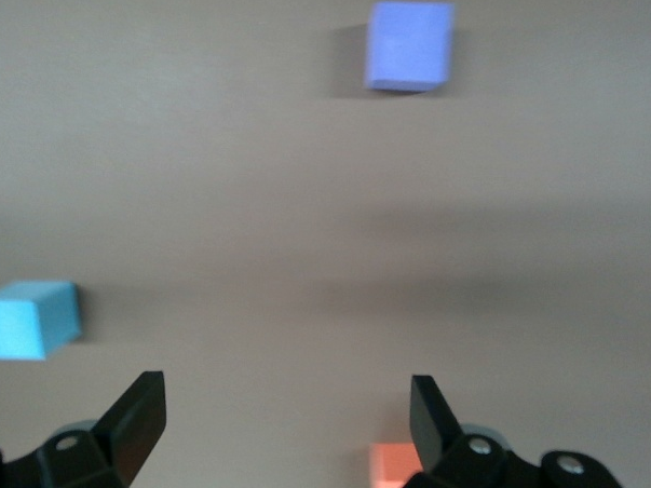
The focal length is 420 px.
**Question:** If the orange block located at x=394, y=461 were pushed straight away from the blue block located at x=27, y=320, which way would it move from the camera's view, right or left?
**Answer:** right

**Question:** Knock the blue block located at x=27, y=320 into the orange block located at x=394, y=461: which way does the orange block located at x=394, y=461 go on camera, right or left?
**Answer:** right

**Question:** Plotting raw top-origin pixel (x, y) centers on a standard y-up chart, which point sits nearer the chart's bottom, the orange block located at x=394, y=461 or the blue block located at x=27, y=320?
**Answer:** the blue block

